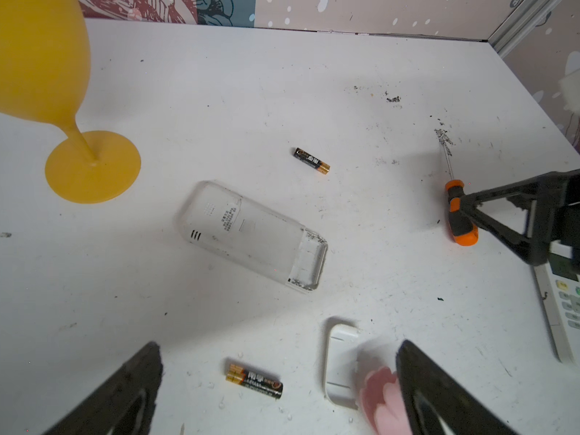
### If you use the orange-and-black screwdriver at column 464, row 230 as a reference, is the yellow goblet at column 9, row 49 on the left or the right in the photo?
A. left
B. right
A

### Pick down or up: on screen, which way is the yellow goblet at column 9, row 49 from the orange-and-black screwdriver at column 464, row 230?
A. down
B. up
B

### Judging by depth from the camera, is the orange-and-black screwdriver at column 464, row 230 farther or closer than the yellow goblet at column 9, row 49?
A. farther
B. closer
A

